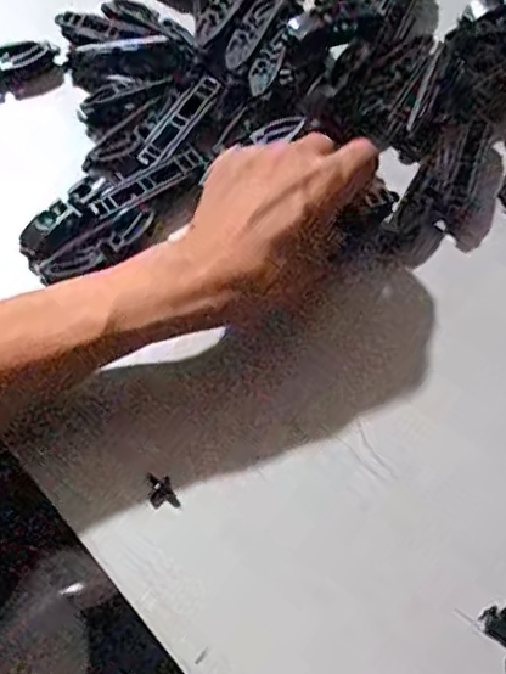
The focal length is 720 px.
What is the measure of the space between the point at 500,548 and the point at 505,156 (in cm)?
24.3

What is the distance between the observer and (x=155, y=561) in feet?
1.171

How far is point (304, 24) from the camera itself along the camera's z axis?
468 mm

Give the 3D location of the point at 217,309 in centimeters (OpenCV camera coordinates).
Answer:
(-1.8, -1.3, 35.3)

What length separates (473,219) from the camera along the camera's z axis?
449 mm

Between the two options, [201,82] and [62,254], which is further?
[201,82]

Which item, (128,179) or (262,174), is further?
(128,179)

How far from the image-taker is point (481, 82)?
1.569 ft

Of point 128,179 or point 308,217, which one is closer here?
point 308,217

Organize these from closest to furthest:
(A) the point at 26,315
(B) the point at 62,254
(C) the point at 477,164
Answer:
1. (A) the point at 26,315
2. (B) the point at 62,254
3. (C) the point at 477,164

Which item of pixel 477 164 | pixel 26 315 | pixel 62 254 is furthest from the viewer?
pixel 477 164

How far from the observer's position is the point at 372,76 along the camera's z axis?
0.477 meters

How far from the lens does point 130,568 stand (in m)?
0.353

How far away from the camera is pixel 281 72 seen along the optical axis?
460 mm

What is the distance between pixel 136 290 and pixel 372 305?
0.150 metres

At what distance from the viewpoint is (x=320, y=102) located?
1.502 ft

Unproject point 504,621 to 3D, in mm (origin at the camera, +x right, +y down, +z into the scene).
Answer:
(121, 137, 339)

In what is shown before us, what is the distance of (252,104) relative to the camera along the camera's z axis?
456 mm

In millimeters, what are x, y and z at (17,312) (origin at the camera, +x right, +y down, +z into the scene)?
(-112, -11, 340)

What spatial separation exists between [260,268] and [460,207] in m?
0.162

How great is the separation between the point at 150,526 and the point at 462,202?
0.270 metres

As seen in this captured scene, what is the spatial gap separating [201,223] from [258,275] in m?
0.041

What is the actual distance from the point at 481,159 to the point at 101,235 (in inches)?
9.36
